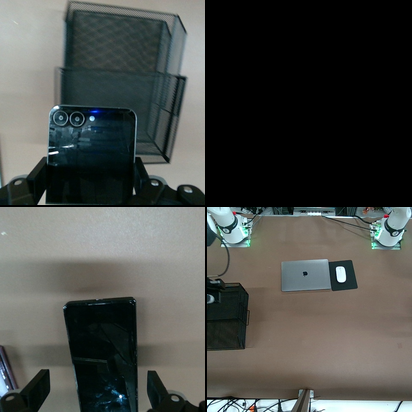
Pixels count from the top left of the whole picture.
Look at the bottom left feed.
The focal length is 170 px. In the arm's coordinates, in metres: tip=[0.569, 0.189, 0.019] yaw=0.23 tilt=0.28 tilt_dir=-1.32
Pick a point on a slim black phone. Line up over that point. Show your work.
Slim black phone: at (101, 348)
Spot straight below the gripper: (99, 366)
Gap right in the image ≈ 0.003 m
Gap up in the image ≈ 0.022 m
Image right, in the arm's axes = (cos(yaw), sin(yaw)) = (cos(0.23), sin(0.23)) = (0.974, 0.228)
Image up, in the arm's axes = (-sin(yaw), cos(yaw)) = (-0.228, 0.974)
Move = gap right × image right + gap up × image up = 0.003 × (0.974, 0.228) + 0.022 × (-0.228, 0.974) = (-0.002, 0.022) m
Target = tip + move = (0.569, 0.189) + (-0.002, 0.022) = (0.567, 0.211) m
Length of the move = √((-0.002)² + 0.022²) = 0.022 m
Lined up before the move (within 0.02 m)? 0.022 ≥ 0.02, so no
